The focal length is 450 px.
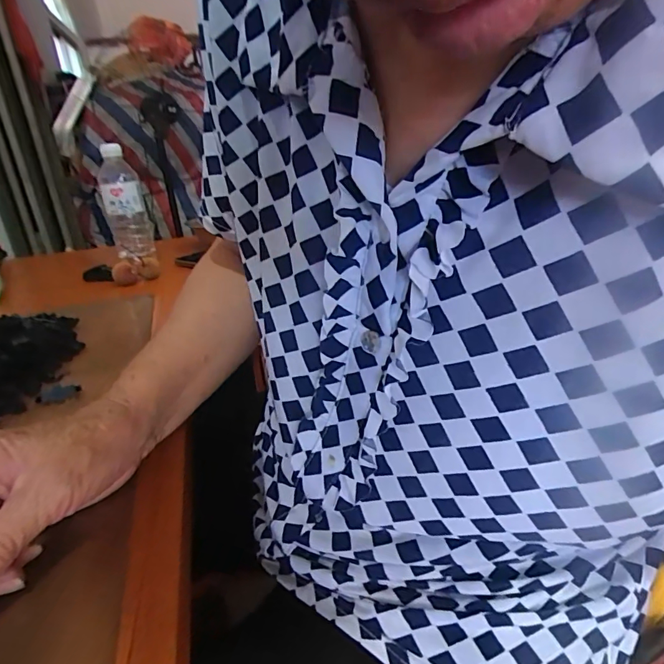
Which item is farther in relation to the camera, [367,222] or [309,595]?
[309,595]

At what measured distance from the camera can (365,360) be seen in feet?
0.777

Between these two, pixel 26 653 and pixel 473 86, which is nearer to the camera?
pixel 473 86

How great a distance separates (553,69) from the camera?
0.128 meters

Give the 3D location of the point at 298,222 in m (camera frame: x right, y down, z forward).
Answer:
(-0.019, -0.060, 0.247)

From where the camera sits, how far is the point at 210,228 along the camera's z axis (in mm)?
355

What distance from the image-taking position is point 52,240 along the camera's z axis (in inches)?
93.98

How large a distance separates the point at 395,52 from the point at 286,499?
0.922 feet

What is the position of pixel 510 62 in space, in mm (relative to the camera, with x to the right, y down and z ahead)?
(59, -89, 147)

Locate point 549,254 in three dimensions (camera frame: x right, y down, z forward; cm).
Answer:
(7.8, -2.8, 16.1)

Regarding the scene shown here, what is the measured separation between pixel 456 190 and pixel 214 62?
0.179 meters

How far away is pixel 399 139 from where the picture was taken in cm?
19.0

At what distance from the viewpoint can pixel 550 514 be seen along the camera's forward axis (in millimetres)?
212

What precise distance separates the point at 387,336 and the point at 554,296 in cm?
7.9

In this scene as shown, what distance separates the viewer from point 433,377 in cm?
21.4

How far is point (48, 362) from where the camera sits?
431 millimetres

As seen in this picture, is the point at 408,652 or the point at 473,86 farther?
the point at 408,652

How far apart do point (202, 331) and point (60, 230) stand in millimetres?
2503

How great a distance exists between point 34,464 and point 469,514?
220 mm

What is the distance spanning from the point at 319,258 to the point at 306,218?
2.3 cm

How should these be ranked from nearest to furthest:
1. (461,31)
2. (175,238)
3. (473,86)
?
(461,31) < (473,86) < (175,238)

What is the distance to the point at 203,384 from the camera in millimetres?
340

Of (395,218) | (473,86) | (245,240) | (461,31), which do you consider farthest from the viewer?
(245,240)
